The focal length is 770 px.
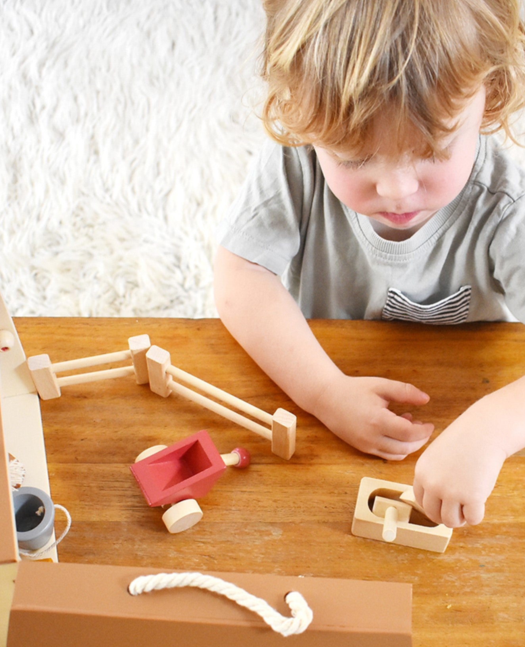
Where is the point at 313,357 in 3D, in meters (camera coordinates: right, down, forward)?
(0.05, 0.03, 0.69)

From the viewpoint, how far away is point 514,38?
60cm

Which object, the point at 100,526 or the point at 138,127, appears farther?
the point at 138,127

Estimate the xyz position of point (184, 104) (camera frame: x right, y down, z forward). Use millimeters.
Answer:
(-168, -471, 1669)

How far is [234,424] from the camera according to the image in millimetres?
669

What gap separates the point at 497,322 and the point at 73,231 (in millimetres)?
997

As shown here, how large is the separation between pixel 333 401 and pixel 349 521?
10 cm

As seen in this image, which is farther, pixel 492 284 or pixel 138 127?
pixel 138 127

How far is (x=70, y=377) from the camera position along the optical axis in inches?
26.5

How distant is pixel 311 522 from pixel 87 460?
19cm

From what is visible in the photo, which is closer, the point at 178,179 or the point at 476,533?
the point at 476,533

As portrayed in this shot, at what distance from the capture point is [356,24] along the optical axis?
21.0 inches

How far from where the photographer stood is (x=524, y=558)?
587 millimetres

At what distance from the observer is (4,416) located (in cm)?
61

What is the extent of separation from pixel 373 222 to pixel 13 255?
91 cm

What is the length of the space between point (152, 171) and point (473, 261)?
93 cm

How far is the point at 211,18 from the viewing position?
5.85 feet

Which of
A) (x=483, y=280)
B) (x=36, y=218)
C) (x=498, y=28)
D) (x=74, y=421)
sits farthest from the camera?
(x=36, y=218)

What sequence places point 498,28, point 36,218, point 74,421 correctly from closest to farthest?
point 498,28
point 74,421
point 36,218

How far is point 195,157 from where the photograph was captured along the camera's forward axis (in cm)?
159

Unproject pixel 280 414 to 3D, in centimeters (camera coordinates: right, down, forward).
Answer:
(1, 7, 62)

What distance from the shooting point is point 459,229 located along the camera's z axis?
77 cm

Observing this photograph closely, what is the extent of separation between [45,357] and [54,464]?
0.09 metres
